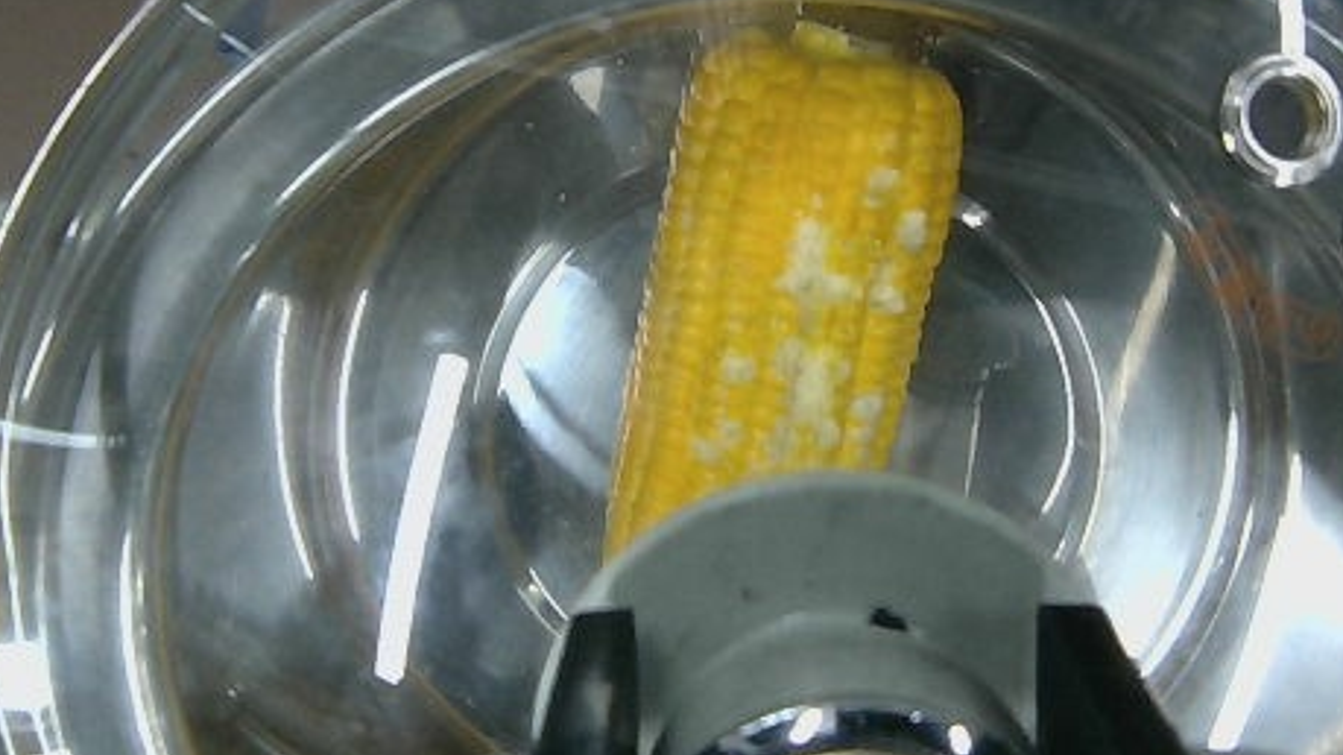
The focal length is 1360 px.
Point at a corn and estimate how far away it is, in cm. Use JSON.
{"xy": [809, 194], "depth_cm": 22.5}
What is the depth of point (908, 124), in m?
0.225
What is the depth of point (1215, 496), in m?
0.276
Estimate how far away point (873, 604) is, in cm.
15.3
